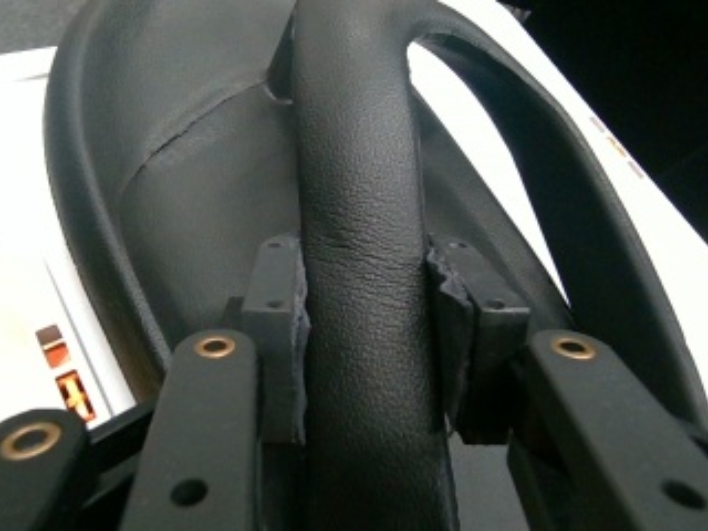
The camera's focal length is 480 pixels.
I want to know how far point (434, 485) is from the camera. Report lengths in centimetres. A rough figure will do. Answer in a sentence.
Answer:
From where the picture was taken, point (434, 485) is about 9 centimetres away.
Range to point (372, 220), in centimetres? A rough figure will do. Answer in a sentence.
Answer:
The z-distance from the camera to point (372, 220) is 10 centimetres.
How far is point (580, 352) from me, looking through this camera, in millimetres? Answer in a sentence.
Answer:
Point (580, 352) has a depth from the camera of 77 millimetres.
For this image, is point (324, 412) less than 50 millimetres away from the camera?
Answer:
no
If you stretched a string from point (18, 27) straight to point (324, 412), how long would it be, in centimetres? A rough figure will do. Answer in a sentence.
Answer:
Point (18, 27) and point (324, 412) are 139 centimetres apart.
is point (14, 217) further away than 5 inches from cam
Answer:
yes
